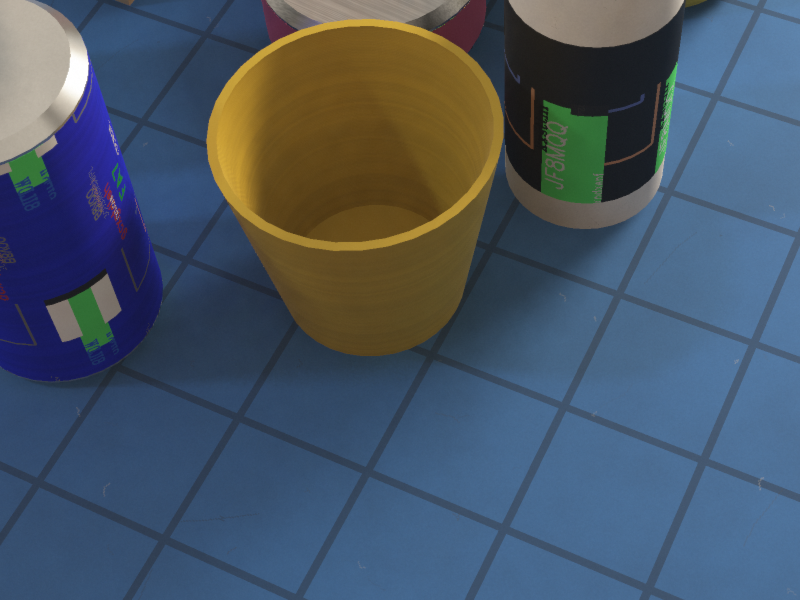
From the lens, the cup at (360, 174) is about 54 centimetres away.
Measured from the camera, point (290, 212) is 53 centimetres away.
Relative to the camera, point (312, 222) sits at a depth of 54 centimetres.
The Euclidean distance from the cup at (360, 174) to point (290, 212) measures 3 centimetres.
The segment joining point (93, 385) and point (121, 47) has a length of 15 centimetres.
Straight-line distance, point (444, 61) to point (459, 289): 8 centimetres.
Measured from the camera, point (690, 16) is 60 centimetres away.
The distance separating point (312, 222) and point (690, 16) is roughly 17 centimetres.
